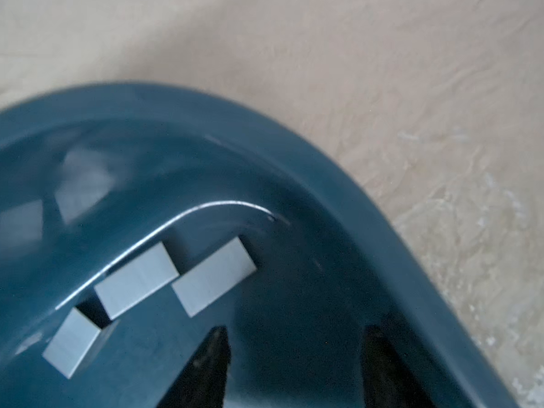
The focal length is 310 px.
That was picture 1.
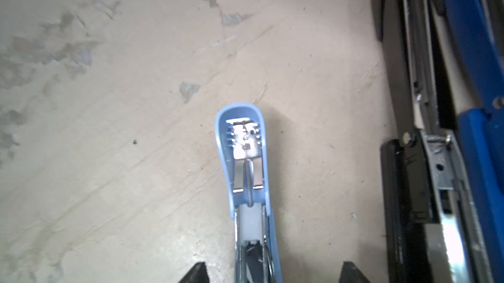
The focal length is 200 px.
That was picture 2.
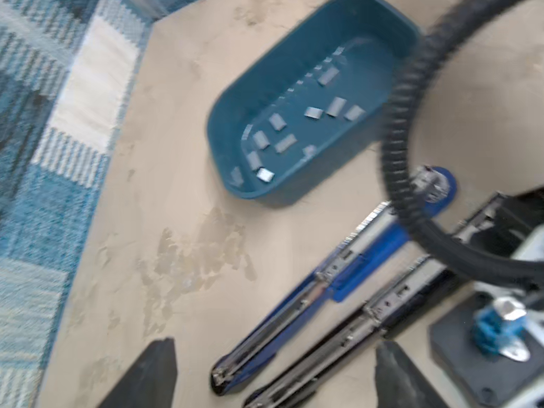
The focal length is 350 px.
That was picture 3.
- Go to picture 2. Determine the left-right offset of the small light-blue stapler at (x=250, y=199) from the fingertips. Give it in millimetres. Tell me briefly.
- Best guess: 12 millimetres to the left.
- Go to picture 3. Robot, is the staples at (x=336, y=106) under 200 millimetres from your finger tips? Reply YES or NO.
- NO
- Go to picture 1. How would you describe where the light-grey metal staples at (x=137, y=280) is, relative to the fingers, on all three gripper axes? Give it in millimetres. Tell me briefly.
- Move 52 millimetres to the left, 10 millimetres up and 17 millimetres forward.
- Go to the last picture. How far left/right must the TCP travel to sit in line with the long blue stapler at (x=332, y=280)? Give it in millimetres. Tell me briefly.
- Close to 57 millimetres to the right.
